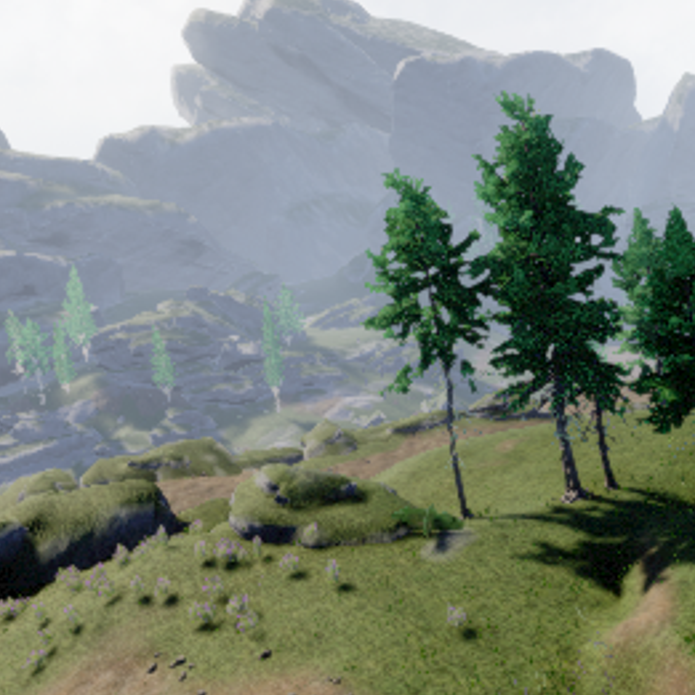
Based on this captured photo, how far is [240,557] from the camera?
1186 inches

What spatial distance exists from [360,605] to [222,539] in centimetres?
633

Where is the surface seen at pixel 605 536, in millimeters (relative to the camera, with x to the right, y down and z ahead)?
(7673, 5254, 27479)

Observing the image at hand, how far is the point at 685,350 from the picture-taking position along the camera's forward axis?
2498 cm

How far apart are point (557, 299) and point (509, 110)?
6.30 meters

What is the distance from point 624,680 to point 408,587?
7170mm

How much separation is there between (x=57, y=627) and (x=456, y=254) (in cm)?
1798

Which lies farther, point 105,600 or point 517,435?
point 517,435

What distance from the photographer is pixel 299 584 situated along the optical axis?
2829 cm

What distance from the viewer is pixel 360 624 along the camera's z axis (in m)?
25.7

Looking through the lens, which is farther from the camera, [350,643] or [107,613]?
[107,613]

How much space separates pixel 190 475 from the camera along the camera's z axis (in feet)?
208

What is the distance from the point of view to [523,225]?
88.6 feet

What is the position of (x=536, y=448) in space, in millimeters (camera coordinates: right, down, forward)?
(8112, 3918, 38783)

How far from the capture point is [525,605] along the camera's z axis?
25.2m

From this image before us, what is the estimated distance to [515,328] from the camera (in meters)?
28.2

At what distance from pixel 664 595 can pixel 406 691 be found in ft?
21.7

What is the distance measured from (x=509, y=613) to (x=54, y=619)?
1558 cm

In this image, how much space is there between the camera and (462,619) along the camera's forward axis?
24.9m

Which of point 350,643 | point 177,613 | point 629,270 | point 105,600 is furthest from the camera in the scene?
point 629,270

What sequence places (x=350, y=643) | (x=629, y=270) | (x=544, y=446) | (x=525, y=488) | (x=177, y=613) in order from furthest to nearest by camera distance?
(x=629, y=270)
(x=544, y=446)
(x=525, y=488)
(x=177, y=613)
(x=350, y=643)

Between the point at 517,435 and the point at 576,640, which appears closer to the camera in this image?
the point at 576,640

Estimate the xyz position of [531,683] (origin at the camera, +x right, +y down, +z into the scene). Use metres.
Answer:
(4.28, 7.46, 22.36)
